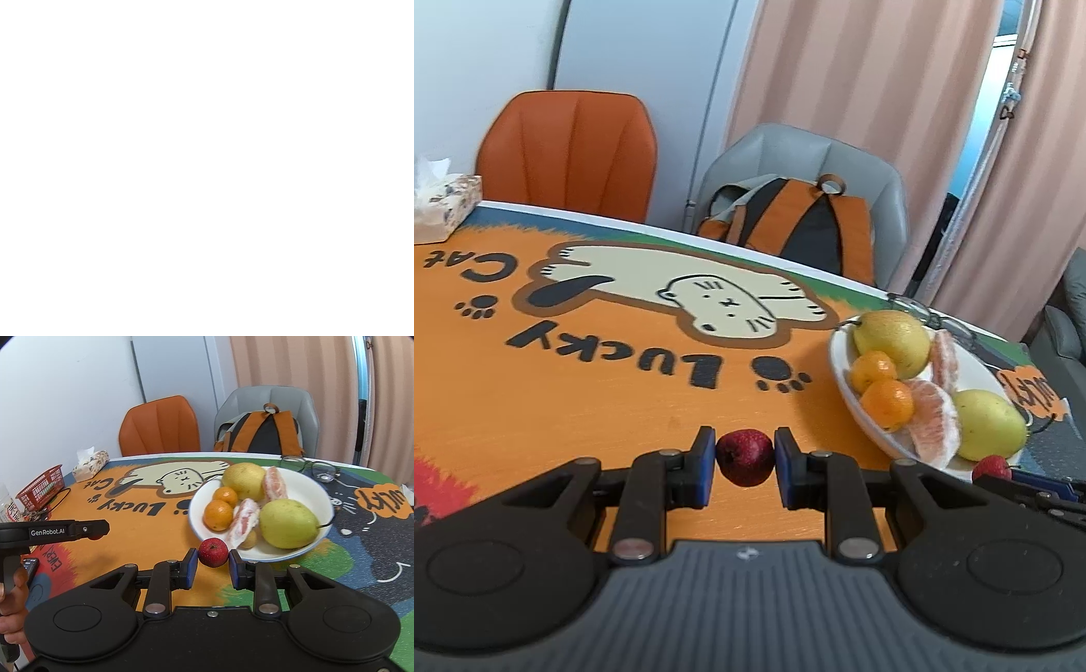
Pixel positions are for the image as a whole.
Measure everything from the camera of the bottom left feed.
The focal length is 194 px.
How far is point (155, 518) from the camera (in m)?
0.335
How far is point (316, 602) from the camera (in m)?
0.055
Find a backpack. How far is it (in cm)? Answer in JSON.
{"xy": [261, 434], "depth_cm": 67.0}
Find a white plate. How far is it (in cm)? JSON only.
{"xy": [308, 486], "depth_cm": 28.2}
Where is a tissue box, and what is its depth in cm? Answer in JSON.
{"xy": [90, 465], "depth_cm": 54.9}
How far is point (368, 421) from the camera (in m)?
1.006
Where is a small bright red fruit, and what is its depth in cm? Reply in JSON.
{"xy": [214, 552], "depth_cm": 13.6}
